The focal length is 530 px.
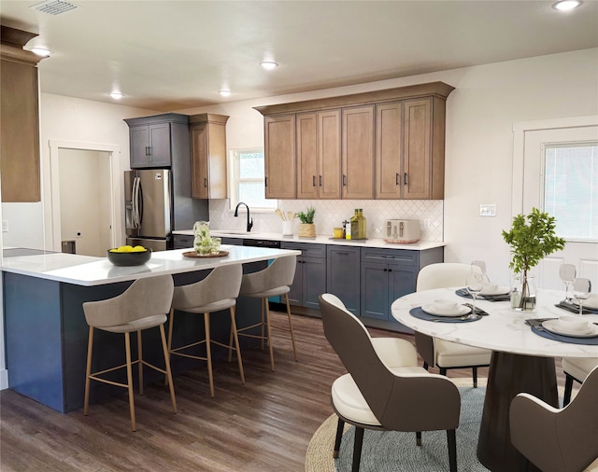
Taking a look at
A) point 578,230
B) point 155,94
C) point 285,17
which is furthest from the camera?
point 155,94

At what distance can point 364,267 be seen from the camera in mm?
5461

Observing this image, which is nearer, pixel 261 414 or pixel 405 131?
pixel 261 414

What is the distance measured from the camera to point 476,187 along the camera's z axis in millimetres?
5324

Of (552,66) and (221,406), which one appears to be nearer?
(221,406)

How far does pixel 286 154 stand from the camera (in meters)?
6.34

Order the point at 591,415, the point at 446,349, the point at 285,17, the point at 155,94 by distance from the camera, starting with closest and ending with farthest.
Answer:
1. the point at 591,415
2. the point at 446,349
3. the point at 285,17
4. the point at 155,94

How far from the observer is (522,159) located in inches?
198

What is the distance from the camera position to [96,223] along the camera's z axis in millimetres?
8180

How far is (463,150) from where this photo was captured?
17.6ft

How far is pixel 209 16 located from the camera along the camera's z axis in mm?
3771

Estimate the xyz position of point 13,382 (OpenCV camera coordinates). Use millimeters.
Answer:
(-2061, 1063, 3801)

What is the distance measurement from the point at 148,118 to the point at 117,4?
12.2 feet

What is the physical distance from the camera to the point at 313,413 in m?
3.36

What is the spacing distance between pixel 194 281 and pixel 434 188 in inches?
103

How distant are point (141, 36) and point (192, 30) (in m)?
0.48

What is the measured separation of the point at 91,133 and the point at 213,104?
1.69 meters

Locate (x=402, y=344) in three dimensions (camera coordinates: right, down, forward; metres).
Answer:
(0.56, 0.59, 2.87)

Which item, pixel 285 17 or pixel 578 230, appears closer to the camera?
pixel 285 17

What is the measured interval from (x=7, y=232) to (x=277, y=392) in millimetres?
2907

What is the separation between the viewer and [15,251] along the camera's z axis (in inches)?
177

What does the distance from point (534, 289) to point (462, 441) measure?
93 cm

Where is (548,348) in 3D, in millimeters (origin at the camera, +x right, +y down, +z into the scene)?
(985, 445, 2082)
